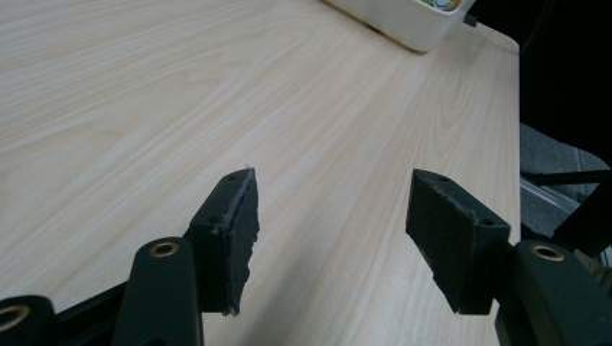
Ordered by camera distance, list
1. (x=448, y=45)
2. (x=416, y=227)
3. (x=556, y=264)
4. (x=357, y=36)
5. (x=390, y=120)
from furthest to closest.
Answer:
1. (x=448, y=45)
2. (x=357, y=36)
3. (x=390, y=120)
4. (x=416, y=227)
5. (x=556, y=264)

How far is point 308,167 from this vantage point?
0.654ft

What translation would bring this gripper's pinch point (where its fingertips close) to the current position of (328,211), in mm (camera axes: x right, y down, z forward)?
(3, 15, 69)

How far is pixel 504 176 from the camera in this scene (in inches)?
9.78

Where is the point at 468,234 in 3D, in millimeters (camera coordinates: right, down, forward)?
(37, 14, 72)

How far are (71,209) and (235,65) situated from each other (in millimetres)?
156

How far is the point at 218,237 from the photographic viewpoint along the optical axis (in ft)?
0.23

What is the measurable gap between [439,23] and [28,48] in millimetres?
352

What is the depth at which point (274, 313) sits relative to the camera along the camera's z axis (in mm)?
139

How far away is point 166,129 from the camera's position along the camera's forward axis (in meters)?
0.19

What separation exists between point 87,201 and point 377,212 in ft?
0.51

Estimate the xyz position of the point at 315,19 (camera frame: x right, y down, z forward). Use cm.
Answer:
(1.0, -16.8, 34.0)

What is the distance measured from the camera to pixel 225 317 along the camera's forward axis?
133mm

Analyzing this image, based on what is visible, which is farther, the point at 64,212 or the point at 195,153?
the point at 195,153

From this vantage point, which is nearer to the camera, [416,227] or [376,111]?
[416,227]

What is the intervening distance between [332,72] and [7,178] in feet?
0.76

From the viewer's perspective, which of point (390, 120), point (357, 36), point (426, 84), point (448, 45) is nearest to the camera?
point (390, 120)

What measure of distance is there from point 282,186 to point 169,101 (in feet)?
0.31

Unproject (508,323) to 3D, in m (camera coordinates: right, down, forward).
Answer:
(0.042, 0.031, 0.065)

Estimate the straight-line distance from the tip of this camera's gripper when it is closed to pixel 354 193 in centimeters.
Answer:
8.5

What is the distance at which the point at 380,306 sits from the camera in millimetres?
154

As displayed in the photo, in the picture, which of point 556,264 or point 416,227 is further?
point 416,227

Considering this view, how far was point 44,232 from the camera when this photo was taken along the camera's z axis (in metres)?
0.14

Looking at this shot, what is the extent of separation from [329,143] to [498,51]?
0.37 m

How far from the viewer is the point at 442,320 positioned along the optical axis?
157 millimetres

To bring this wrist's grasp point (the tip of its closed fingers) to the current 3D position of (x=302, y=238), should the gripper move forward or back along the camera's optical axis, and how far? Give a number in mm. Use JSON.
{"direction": "forward", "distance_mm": 53}

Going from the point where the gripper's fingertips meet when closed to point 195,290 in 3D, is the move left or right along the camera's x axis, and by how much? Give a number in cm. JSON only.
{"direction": "left", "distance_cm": 3.0}
